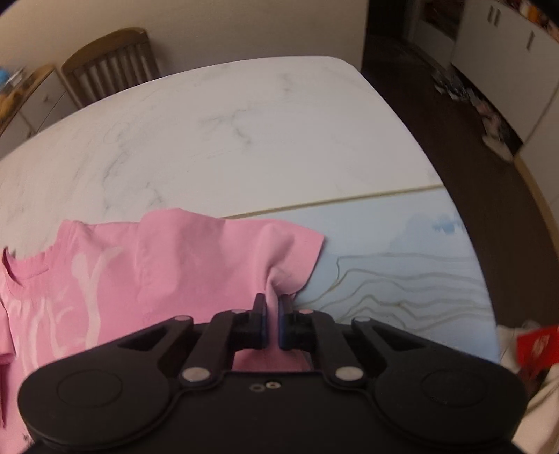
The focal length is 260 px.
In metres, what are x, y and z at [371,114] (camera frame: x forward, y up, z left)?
(0.258, 0.147, -0.113)

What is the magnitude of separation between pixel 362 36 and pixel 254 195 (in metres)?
1.04

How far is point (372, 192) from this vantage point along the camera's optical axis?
0.690 ft

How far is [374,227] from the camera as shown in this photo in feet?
0.64

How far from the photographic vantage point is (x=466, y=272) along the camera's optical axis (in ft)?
0.56

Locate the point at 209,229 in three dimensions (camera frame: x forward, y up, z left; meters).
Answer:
(0.176, 0.010, 0.043)

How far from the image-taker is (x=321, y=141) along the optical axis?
241 mm

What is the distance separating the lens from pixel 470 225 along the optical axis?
0.99m

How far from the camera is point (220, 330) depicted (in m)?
0.08

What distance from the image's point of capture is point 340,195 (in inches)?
8.30

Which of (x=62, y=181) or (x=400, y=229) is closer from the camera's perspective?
(x=400, y=229)

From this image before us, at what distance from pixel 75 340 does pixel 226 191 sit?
0.630 ft

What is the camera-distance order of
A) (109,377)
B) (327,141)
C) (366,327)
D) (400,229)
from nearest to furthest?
(109,377), (366,327), (400,229), (327,141)

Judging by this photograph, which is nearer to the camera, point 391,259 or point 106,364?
point 106,364

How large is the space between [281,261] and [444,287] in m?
0.13

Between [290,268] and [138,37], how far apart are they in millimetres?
965

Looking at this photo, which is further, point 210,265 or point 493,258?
point 493,258

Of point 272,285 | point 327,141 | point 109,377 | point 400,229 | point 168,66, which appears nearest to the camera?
point 109,377

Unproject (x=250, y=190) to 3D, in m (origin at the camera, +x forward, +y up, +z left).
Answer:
(0.220, 0.045, 0.018)

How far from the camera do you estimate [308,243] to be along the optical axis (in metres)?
0.18

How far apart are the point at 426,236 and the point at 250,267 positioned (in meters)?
0.14

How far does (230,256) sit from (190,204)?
0.08 meters

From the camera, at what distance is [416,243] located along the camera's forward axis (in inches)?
7.34
